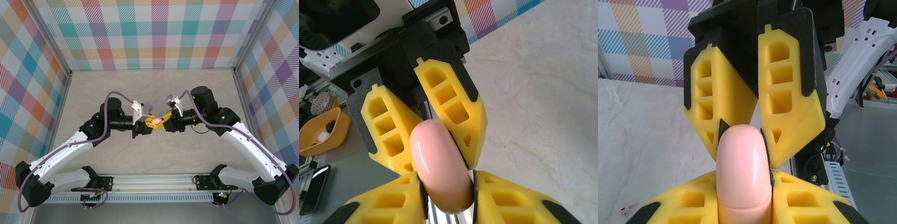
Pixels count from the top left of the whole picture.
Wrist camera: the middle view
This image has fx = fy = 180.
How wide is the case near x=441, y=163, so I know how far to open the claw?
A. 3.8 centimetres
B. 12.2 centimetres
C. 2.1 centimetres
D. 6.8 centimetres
C.

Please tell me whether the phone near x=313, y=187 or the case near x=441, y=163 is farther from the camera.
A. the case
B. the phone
B.

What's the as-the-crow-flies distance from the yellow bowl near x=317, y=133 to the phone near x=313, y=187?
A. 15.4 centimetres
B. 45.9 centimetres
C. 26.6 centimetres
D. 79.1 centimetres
C.

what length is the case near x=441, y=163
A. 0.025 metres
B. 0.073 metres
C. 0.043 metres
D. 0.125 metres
C.

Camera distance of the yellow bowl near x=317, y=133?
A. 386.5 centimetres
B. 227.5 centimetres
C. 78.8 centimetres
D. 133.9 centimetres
C.

